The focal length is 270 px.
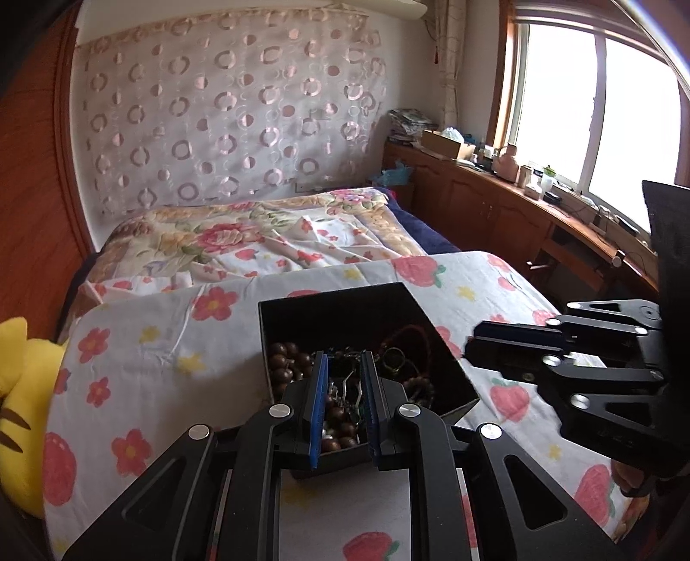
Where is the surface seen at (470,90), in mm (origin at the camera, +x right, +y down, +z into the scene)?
(966, -1557, 1418)

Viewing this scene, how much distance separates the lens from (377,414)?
78 millimetres

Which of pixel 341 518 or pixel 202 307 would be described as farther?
pixel 202 307

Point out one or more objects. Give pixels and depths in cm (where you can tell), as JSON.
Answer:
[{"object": "cloth-covered table", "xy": [172, 345], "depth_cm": 22.4}, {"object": "red cord bracelet", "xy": [413, 340]}, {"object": "bed", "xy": [258, 233], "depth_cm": 96.2}, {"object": "black open box", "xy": [327, 311], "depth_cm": 22.2}, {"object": "yellow plush toy", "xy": [21, 388]}]

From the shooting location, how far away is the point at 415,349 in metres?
0.216

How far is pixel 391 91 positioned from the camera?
1.669 metres

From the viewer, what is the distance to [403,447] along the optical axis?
2.60 inches

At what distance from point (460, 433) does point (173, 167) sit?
2050 millimetres

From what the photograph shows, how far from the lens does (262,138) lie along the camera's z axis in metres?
1.597

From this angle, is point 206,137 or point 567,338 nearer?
point 567,338

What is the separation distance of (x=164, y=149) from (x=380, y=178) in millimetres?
1546

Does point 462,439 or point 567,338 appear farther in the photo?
point 567,338

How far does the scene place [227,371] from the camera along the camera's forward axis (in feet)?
0.701

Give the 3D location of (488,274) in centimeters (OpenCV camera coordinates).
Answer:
(22.8, -3.0, 37.7)

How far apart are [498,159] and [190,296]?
1.782 meters

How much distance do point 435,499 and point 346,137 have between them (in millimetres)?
2160

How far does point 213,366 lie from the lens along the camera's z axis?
214 millimetres

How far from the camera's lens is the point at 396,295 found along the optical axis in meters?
0.235
